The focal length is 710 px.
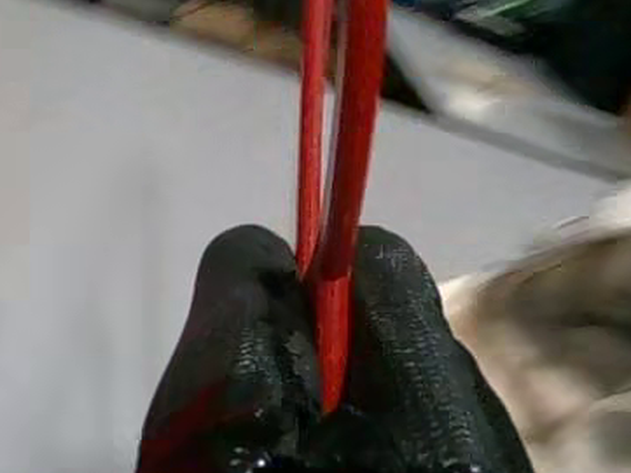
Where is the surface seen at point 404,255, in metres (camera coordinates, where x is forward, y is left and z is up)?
(0.081, -0.010, -0.002)

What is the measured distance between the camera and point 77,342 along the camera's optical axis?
289mm

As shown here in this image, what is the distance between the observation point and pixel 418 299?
0.074m

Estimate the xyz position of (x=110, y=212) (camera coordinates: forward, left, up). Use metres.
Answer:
(0.381, 0.113, 0.013)

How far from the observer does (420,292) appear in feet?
0.246

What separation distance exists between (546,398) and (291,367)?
0.920 ft

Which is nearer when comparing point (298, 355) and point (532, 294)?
point (298, 355)

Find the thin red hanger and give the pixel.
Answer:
(346, 25)

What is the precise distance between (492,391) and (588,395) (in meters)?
0.278

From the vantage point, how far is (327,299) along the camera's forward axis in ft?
0.237

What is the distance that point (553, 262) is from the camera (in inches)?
12.46

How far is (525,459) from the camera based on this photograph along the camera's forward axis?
66mm

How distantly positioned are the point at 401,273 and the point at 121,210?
0.331 m

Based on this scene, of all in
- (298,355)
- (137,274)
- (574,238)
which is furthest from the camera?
(137,274)

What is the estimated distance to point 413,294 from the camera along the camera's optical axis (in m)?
0.074

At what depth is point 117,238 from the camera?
363 millimetres

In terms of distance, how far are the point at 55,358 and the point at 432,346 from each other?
0.796 feet

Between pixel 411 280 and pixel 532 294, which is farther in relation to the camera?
pixel 532 294
